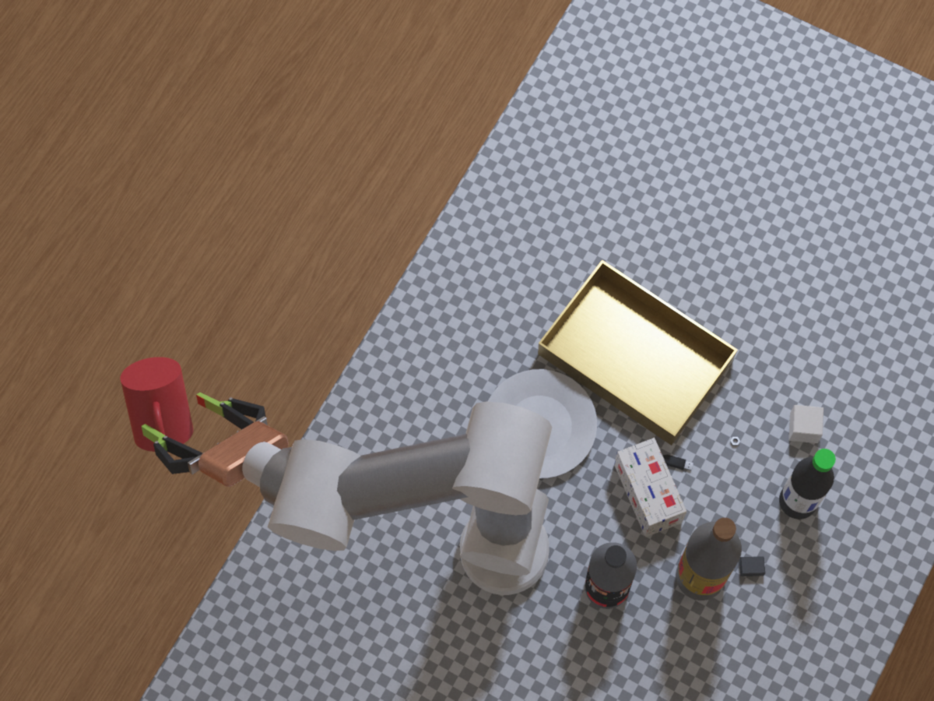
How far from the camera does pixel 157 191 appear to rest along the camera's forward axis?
3729 mm

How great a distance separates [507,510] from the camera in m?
2.150

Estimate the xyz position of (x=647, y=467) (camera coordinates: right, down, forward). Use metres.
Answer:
(0.273, 0.178, 2.585)

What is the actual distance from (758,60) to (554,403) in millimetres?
710

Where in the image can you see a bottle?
(610,575)

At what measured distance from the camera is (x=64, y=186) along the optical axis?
373.7 cm

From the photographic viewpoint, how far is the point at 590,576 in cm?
247.7

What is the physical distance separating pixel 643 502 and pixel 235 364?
128.6cm

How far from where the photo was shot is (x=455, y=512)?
103.99 inches

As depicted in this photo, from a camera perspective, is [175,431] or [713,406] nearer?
[175,431]

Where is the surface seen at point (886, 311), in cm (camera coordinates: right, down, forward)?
(67.6, -6.3, 274.1)

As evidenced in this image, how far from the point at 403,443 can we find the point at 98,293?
1.220 metres

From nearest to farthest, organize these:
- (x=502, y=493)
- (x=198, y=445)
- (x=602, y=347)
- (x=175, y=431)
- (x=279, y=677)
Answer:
(x=502, y=493) → (x=175, y=431) → (x=279, y=677) → (x=602, y=347) → (x=198, y=445)

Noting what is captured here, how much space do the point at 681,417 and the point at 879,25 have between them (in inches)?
60.72

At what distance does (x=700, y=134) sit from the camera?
9.366 feet

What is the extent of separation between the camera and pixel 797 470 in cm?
250.1

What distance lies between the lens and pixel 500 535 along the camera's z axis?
235.8 centimetres

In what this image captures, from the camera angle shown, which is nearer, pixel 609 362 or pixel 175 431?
pixel 175 431
